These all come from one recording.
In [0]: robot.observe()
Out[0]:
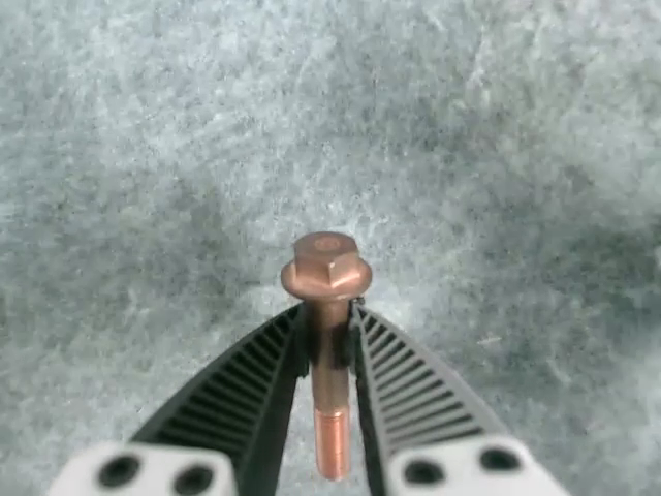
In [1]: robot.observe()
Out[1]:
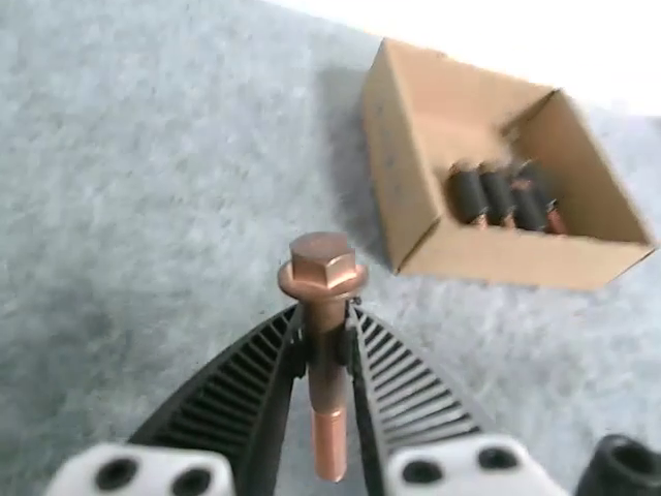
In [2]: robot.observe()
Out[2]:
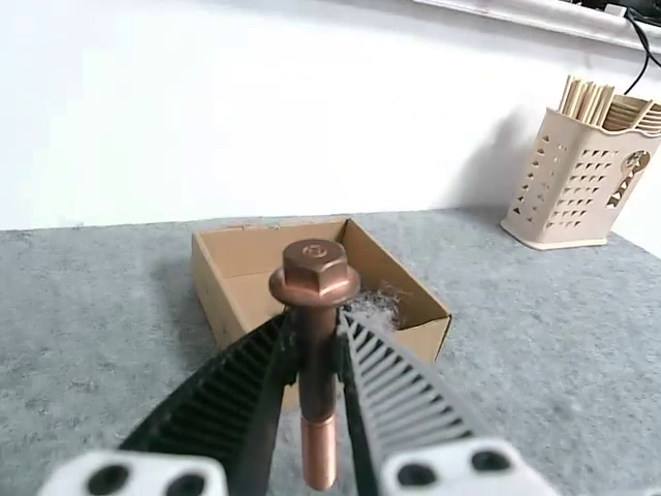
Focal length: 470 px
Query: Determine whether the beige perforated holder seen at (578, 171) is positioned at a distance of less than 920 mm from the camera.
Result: yes
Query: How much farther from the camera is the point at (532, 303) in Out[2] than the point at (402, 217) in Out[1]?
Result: 218 mm
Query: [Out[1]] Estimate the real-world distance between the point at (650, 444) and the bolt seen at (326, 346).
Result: 232 mm
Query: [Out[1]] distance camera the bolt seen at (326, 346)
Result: 115 mm
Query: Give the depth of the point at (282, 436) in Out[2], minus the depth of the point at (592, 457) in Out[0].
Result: 119 mm
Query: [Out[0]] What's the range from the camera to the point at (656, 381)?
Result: 168 mm
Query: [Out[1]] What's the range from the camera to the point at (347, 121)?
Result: 333 mm
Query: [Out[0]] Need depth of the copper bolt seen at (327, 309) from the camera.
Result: 111 mm
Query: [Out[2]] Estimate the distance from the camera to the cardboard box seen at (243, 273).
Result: 421 mm
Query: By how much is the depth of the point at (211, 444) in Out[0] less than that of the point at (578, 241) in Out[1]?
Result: 177 mm
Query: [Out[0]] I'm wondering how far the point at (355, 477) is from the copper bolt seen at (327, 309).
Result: 101 mm
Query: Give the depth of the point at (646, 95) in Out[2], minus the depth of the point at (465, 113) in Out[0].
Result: 508 mm
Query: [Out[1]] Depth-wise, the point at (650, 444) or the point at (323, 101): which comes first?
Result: the point at (650, 444)
